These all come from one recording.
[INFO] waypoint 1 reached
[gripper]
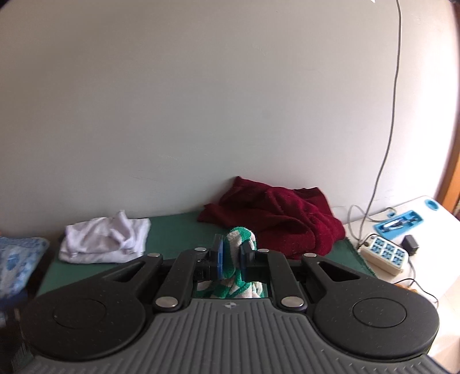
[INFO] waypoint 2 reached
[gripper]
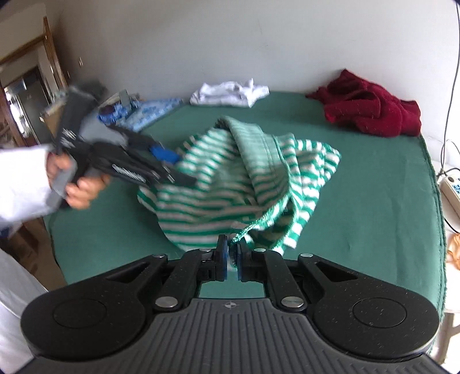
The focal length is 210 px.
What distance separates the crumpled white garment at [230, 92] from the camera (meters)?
0.67 m
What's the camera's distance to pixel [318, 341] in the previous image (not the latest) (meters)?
0.04 m
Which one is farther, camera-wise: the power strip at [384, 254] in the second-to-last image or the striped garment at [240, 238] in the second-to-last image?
The power strip
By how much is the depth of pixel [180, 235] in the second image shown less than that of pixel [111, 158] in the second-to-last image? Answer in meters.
0.20 m
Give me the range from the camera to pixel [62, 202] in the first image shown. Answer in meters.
0.47 m
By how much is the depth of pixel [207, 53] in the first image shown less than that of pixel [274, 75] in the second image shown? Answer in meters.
0.24 m
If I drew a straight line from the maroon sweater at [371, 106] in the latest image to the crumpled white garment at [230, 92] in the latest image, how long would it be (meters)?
0.47 m
